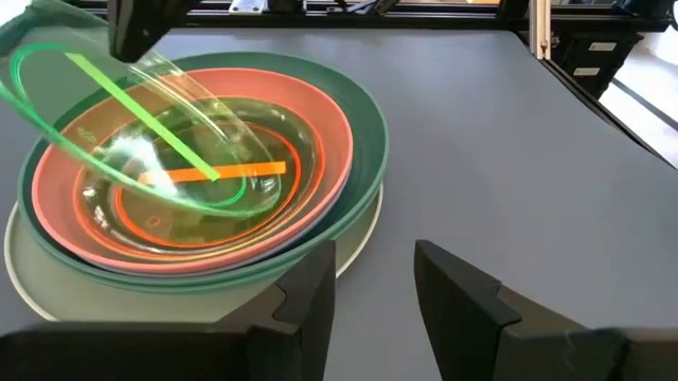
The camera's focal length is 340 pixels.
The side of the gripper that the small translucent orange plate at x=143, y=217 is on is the left.
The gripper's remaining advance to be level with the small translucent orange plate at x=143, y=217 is 9.8 cm.
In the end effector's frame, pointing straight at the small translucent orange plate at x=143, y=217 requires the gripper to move down.
